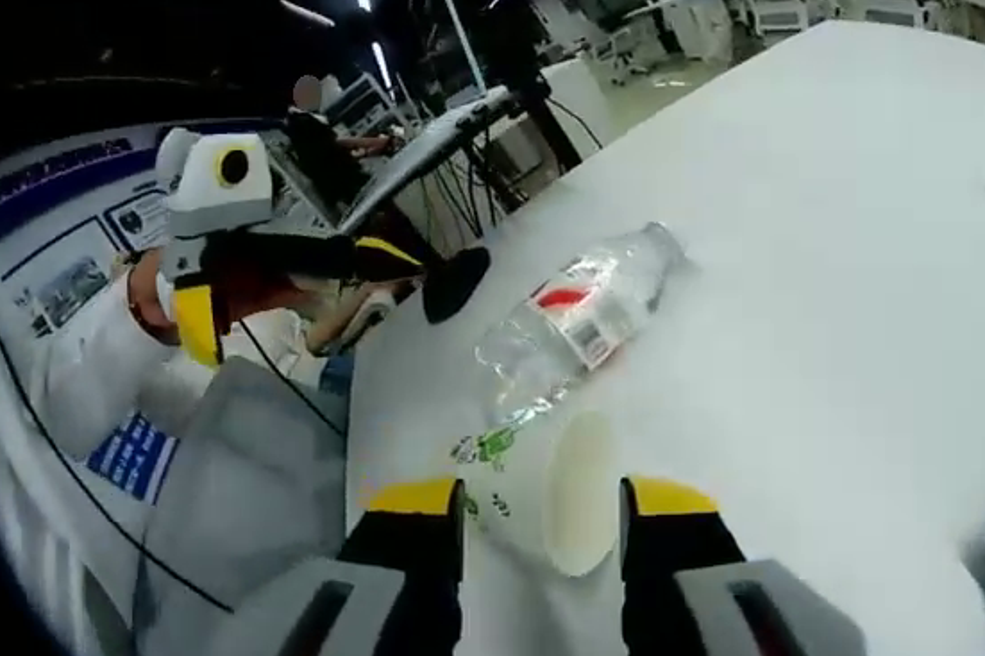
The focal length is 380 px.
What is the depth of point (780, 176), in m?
0.256
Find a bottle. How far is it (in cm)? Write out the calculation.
Pixel: (597, 302)
Edge pixels: (542, 285), (606, 360)
Span in the image = √((606 − 542)² + (360 − 285)²) = 99 px
Physical span ≈ 5.8 cm
Depth = focal length × physical span ÷ span in the image = 380 × 5.8 ÷ 99 = 22.3 cm
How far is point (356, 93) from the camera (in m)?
3.835
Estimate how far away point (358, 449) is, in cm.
31.9
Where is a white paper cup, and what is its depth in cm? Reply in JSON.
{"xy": [538, 481], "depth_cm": 12.9}
